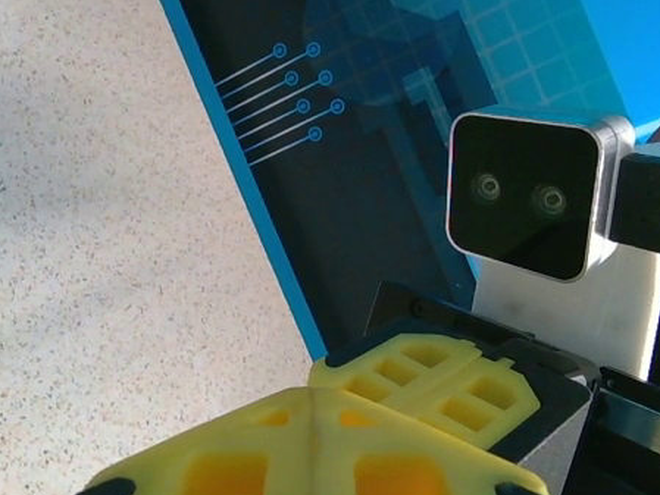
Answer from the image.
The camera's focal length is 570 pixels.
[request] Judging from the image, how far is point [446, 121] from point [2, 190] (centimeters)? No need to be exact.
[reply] about 45 cm
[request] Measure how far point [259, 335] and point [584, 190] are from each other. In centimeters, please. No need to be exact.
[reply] about 48 cm
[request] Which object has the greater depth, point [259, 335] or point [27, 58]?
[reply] point [259, 335]
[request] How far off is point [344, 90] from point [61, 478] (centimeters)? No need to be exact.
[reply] about 49 cm
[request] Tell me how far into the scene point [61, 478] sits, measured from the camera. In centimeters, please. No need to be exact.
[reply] about 34 cm
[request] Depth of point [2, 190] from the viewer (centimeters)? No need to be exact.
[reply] about 36 cm
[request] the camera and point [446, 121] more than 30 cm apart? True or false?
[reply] true
